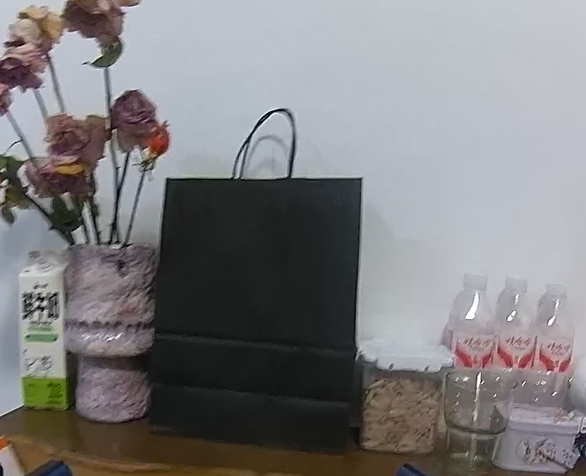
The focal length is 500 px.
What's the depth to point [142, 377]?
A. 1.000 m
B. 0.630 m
B. 0.630 m
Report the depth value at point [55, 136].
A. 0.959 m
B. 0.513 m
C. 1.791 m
B. 0.513 m
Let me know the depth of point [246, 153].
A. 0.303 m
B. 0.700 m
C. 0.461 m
B. 0.700 m
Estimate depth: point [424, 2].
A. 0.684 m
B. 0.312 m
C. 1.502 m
A. 0.684 m
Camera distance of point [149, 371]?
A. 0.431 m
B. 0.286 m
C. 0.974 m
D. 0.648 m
D. 0.648 m
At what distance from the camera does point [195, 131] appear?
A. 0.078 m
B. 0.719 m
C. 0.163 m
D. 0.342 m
B. 0.719 m
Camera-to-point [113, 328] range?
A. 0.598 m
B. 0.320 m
A. 0.598 m
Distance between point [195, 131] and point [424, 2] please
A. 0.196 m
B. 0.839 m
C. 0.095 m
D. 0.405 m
D. 0.405 m
